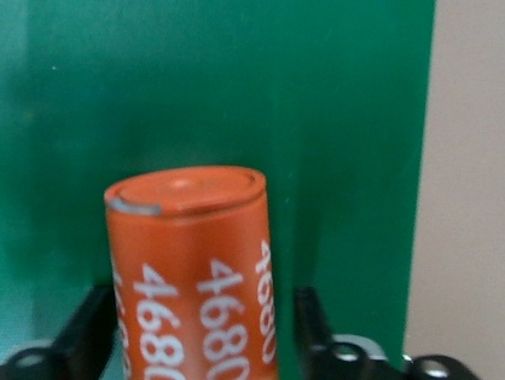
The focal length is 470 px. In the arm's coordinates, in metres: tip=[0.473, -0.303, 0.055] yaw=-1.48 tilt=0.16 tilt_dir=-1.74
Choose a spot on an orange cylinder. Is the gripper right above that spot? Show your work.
Orange cylinder: pixel (196, 297)
Spot straight below the gripper: (203, 309)
Error right in the picture ≈ -0.005 m
Error up in the picture ≈ 0.029 m
Picture right, in the arm's axes = (cos(yaw), sin(yaw)) = (cos(-1.48), sin(-1.48)) = (0.091, -0.996)
Picture up, in the arm's axes = (-sin(yaw), cos(yaw)) = (0.996, 0.091)
Move = error right · picture right + error up · picture up = -0.005 · (0.091, -0.996) + 0.029 · (0.996, 0.091) = (0.028, 0.008) m
New position = tip + move = (0.473, -0.303) + (0.028, 0.008) = (0.501, -0.295) m
Length of the move = √(0.028² + 0.008²) = 0.029 m
Lined up (within 0.02 m)? 0.029 ≥ 0.02, so no
